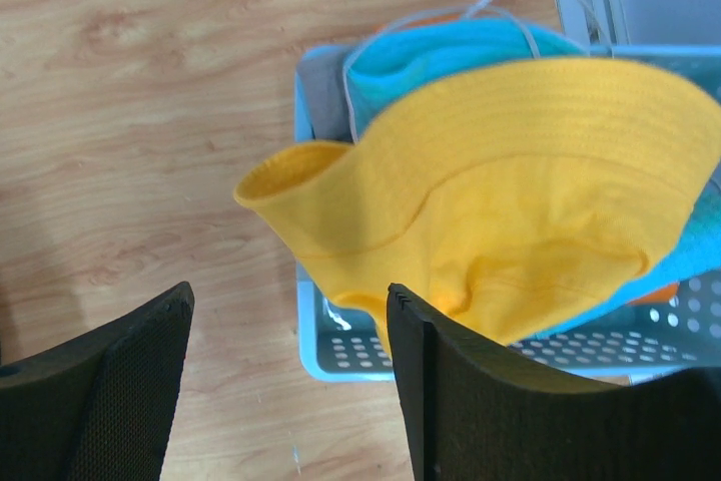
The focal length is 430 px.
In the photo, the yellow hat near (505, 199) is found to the right of the gripper.
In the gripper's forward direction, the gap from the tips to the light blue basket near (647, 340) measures 7.0 cm.
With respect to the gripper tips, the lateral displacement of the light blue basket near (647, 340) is 26.4 cm right.
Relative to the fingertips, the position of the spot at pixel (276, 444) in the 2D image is lower.
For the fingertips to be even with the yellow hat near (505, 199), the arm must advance 9.5 cm.
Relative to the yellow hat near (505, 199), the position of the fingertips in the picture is lower.
